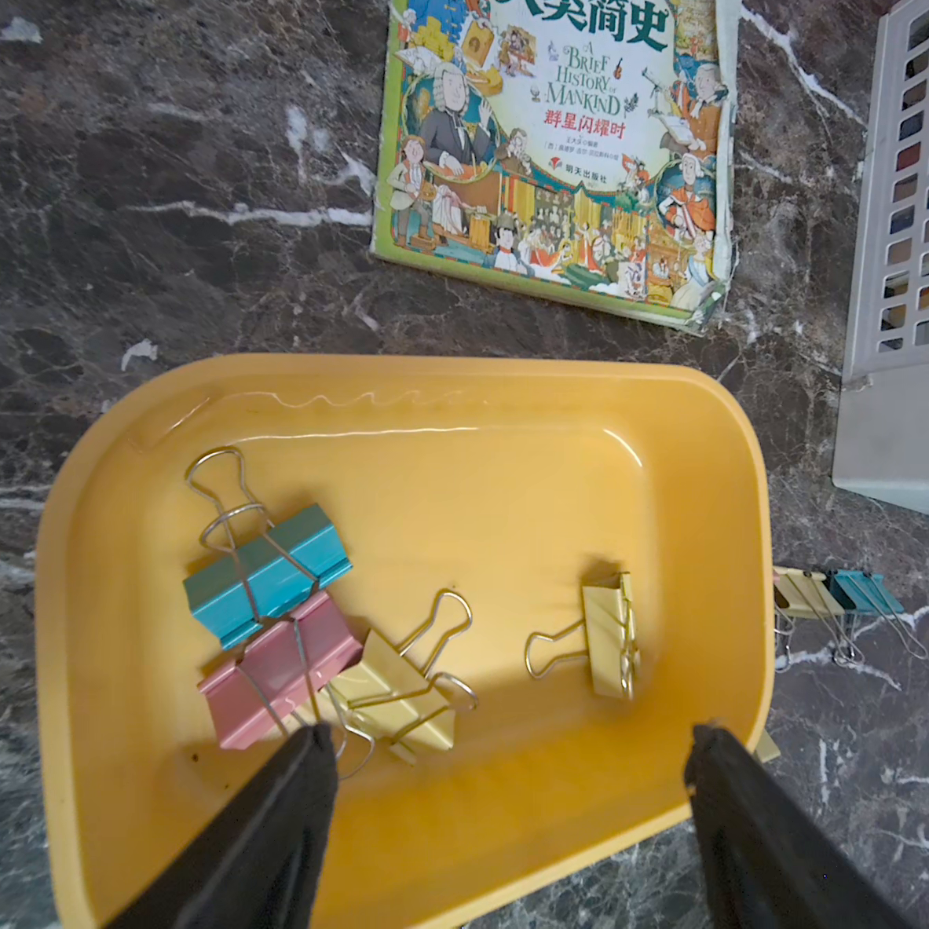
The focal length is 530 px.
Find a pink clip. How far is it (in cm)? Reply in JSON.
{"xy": [274, 668], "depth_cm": 18.4}
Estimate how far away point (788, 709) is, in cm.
32.5
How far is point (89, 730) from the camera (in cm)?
13.4
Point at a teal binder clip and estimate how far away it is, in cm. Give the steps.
Pixel: (279, 567)
Edge pixels: (193, 463), (289, 610)
Apparent size = √((289 − 193)² + (610 − 463)²) = 176 px
Physical size ≈ 6.0 cm
Distance = focal length × physical size ÷ apparent size = 530 × 6.0 ÷ 176 = 18.1 cm
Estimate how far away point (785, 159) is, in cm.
33.1
